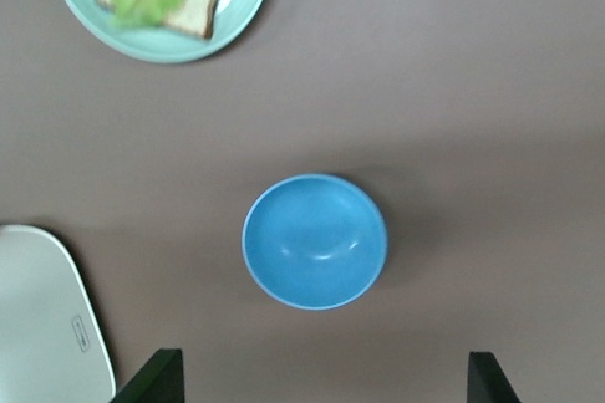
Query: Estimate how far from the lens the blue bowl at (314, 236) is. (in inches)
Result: 19.4
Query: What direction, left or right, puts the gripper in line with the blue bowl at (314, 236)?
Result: left
